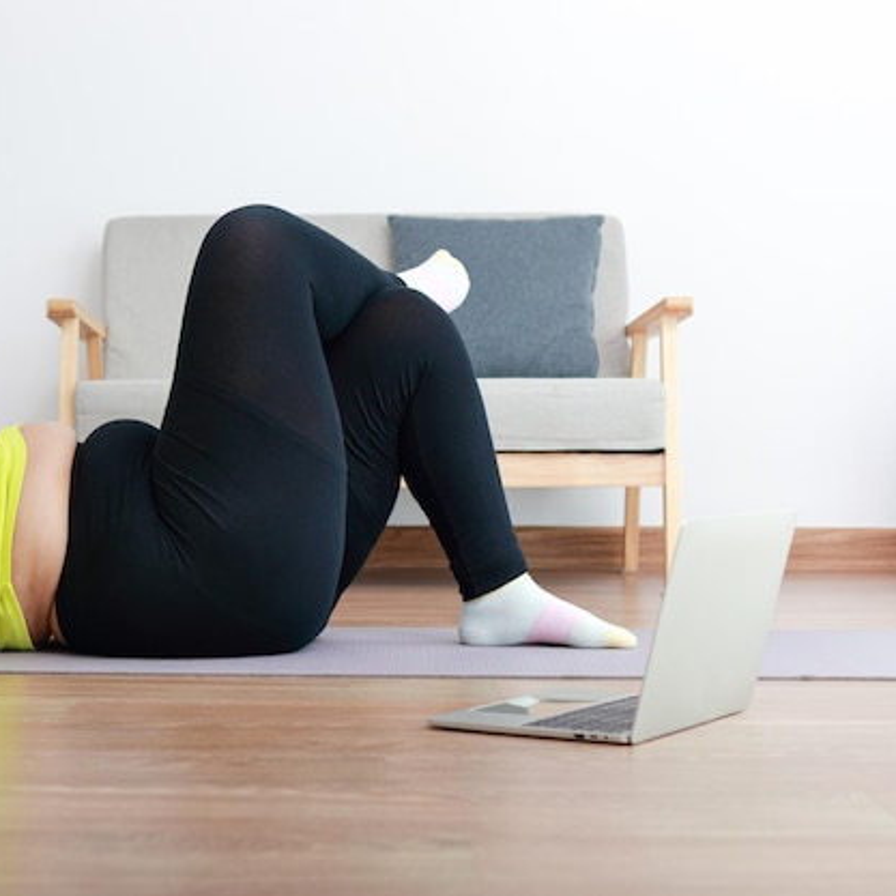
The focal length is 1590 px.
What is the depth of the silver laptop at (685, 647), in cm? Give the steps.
Opposite edges: (505, 735), (792, 515)
Actual span ≈ 34.1 cm
Span in pixels = √((792 − 505)² + (735 − 515)²) = 362 px
Depth = focal length × actual span / span in pixels = 1590 × 34.1 / 362 = 149.8 cm
